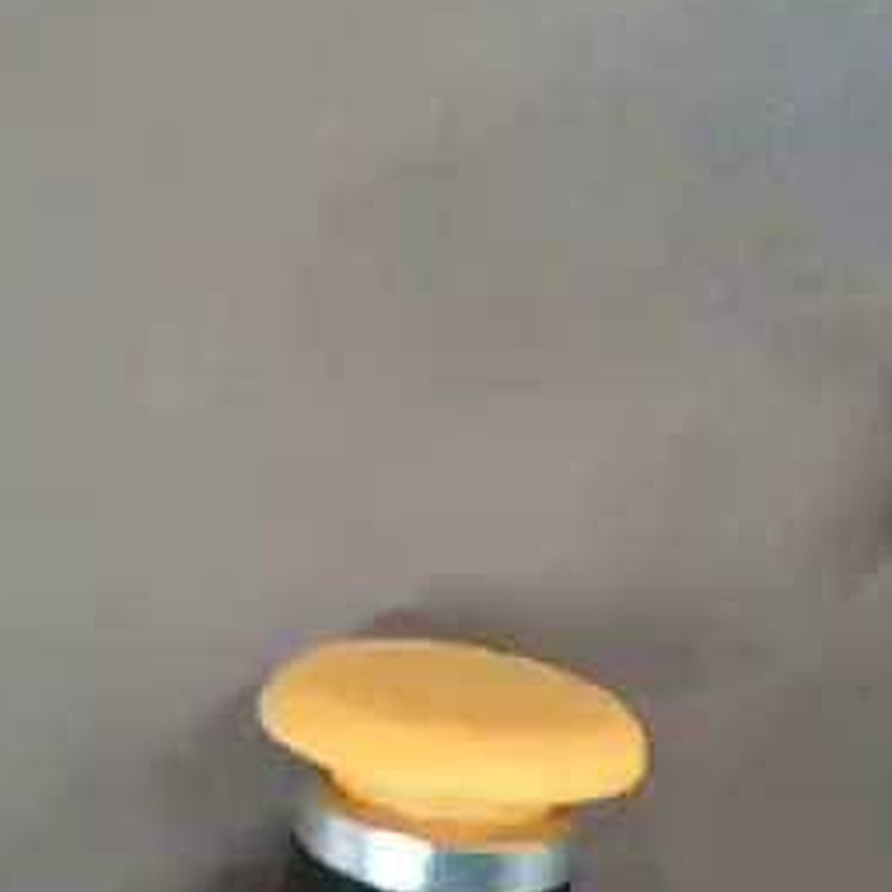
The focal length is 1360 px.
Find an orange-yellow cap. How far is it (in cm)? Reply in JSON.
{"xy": [459, 743], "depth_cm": 12.5}
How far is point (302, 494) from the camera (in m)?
0.149
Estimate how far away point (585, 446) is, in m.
0.150
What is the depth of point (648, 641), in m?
0.154
